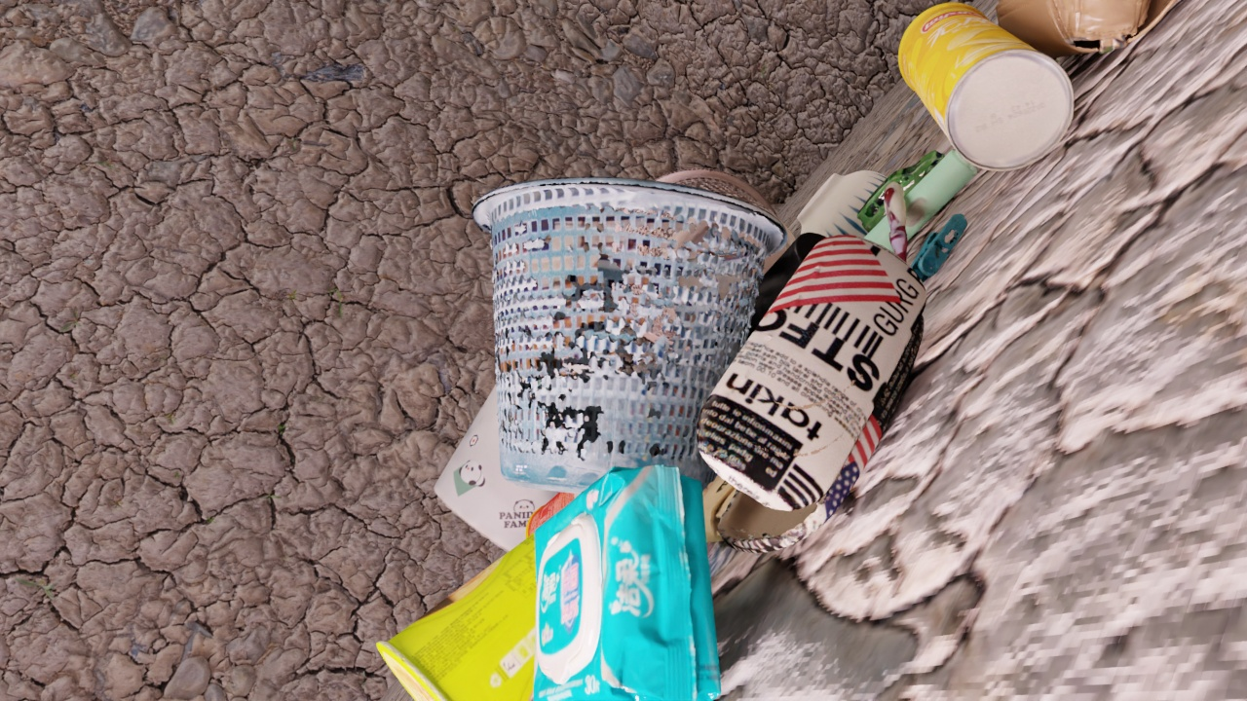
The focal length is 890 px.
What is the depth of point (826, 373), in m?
0.378
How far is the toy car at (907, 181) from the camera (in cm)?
76.9
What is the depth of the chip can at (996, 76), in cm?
59.6
